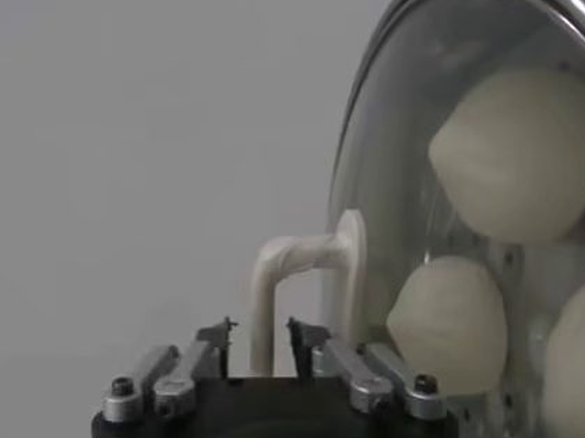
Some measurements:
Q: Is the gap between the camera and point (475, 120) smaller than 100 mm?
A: No.
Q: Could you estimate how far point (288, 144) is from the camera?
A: Depth: 20.0 in.
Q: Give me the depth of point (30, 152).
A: 18.3 in from the camera.
